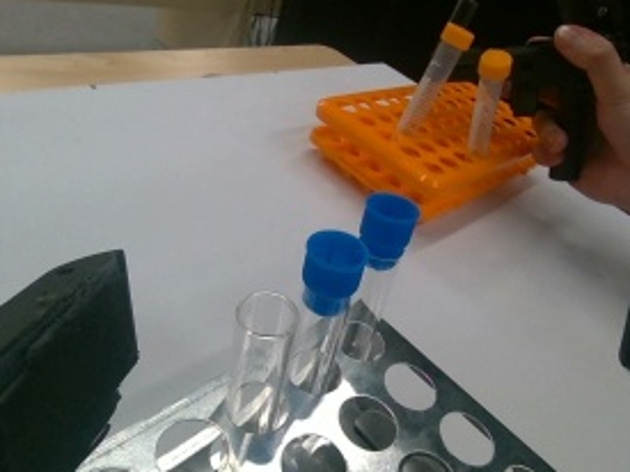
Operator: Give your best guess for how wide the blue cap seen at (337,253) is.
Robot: 0.014 m.
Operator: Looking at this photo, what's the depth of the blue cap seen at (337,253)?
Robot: 0.129 m.
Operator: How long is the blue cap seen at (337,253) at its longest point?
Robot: 0.022 m.
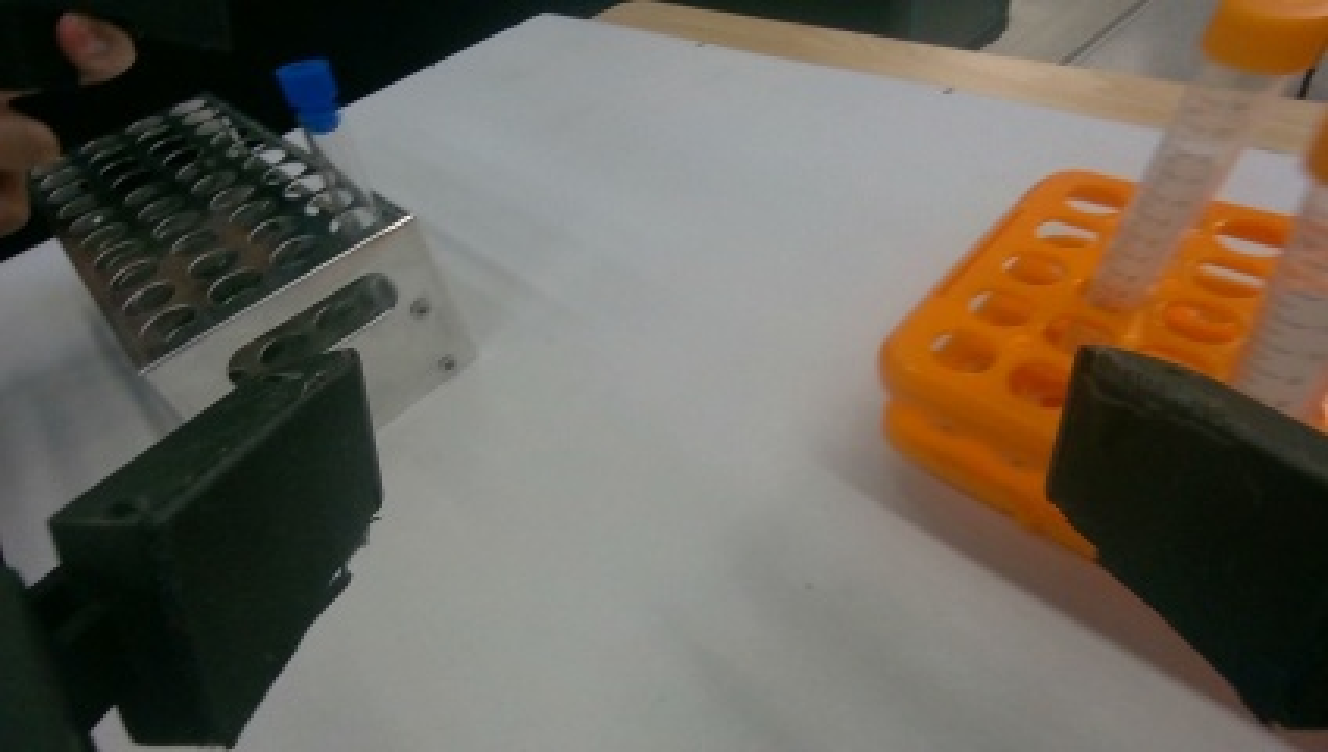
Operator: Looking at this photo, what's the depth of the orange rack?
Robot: 0.194 m.
